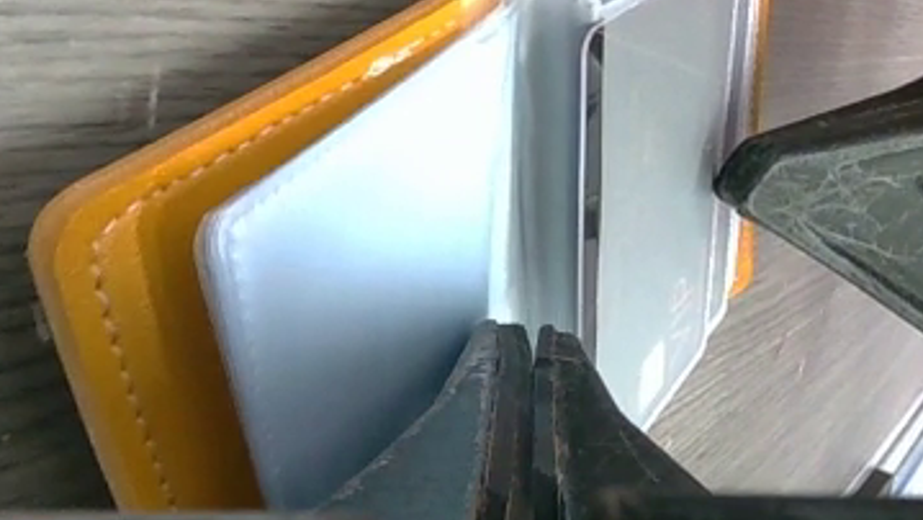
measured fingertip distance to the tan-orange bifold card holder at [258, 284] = 59 mm
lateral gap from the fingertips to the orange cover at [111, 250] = Left: 35 mm
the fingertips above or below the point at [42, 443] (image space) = Above
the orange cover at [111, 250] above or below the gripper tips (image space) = Above
